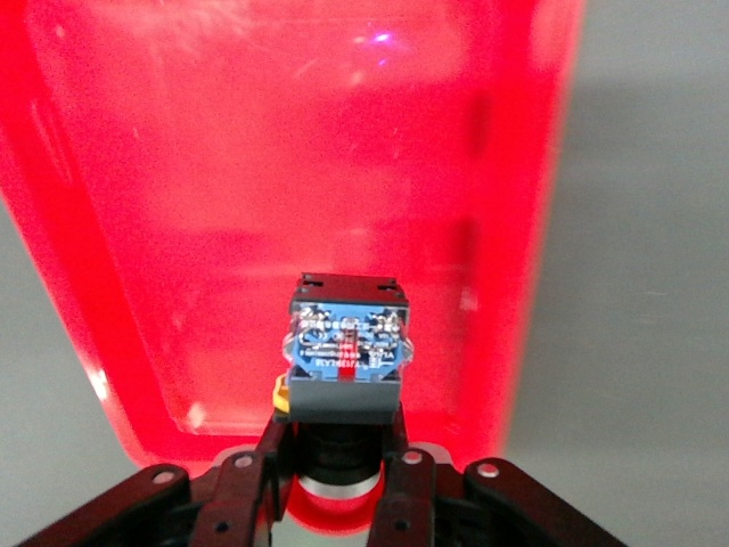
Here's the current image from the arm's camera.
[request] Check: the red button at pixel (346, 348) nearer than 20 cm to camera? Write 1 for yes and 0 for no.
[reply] 1
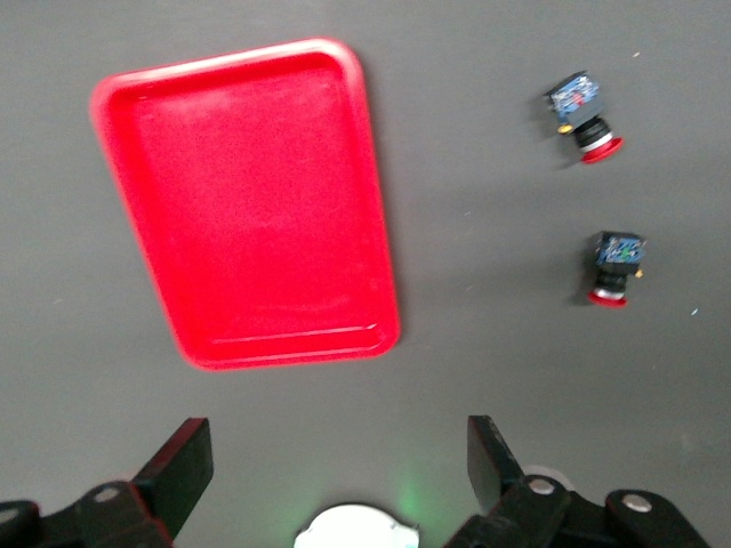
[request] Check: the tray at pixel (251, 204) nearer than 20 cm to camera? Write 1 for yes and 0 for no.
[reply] 0
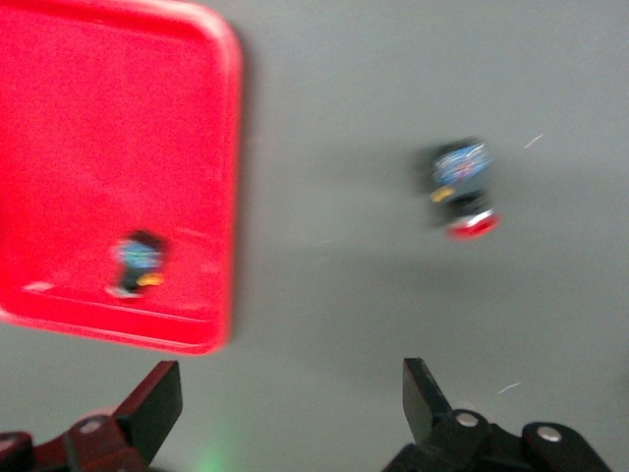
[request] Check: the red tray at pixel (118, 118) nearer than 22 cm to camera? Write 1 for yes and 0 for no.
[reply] 0
